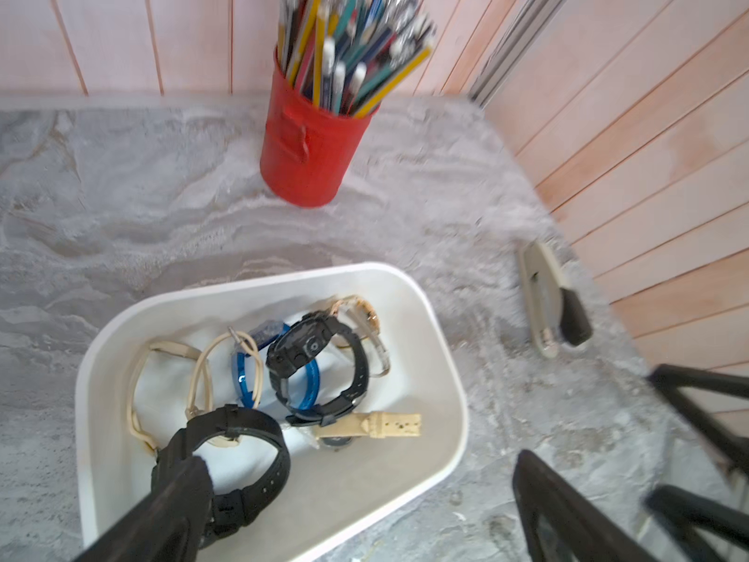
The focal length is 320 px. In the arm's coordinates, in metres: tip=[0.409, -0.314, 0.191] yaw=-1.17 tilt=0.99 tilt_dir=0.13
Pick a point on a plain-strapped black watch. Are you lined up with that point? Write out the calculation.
Plain-strapped black watch: pixel (236, 508)
Where the gripper would land if it went straight down: (284, 463)
Offset right in the picture: about -0.025 m
Offset up in the picture: about -0.025 m
Picture right, in the arm's axes = (cos(yaw), sin(yaw)) = (cos(-1.17), sin(-1.17)) = (0.390, -0.921)
Picture up, in the arm's axes = (-sin(yaw), cos(yaw)) = (0.921, 0.390)
Move = offset right * picture right + offset up * picture up = -0.025 * (0.390, -0.921) + (-0.025) * (0.921, 0.390) = (-0.033, 0.013) m
Target = tip + move = (0.409, -0.314) + (-0.033, 0.013) = (0.376, -0.301) m
Distance to move = sqrt((-0.033)^2 + 0.013^2) = 0.035 m
Lined up (within 0.02 m)? 0.035 >= 0.02, so no
